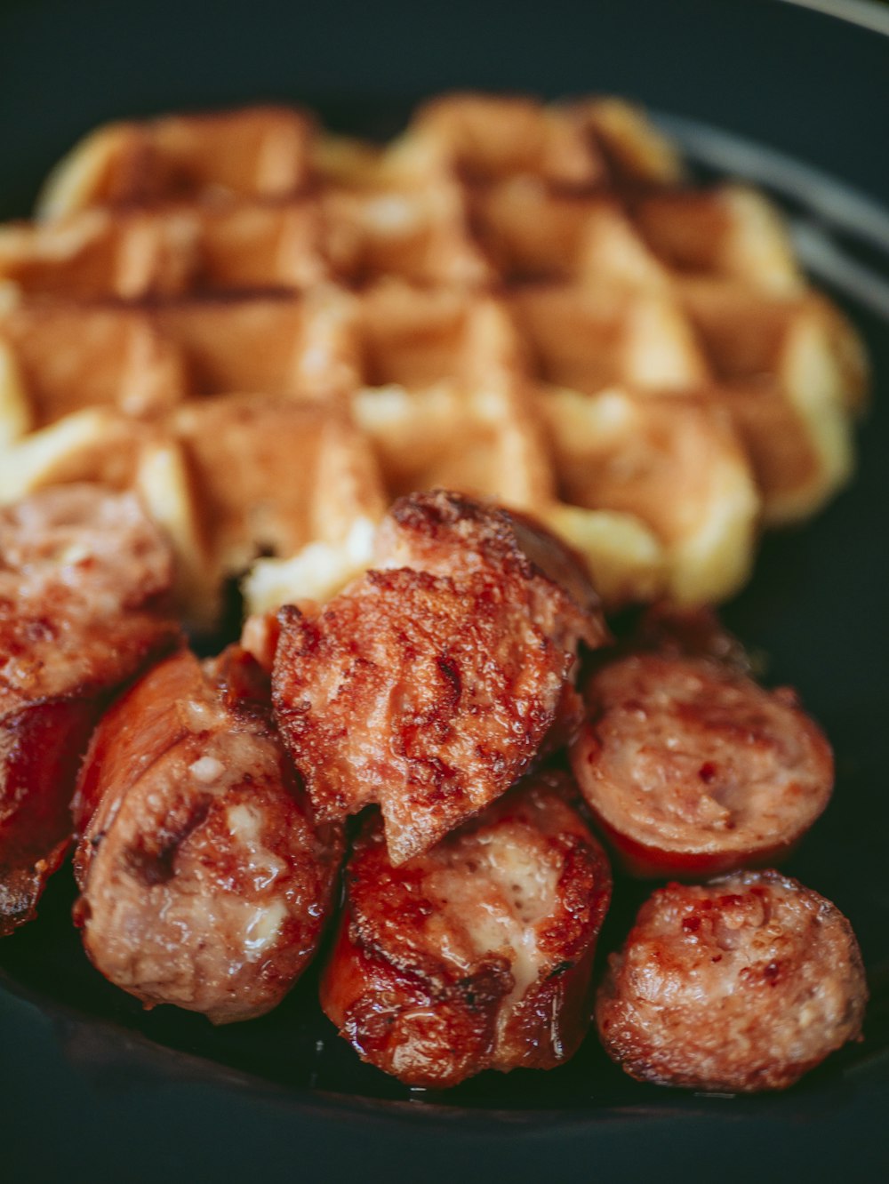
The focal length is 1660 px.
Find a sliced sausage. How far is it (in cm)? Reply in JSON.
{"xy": [437, 669], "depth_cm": 15.2}
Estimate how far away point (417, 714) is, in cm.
15.2
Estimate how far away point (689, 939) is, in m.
0.152
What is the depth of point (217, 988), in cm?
14.7
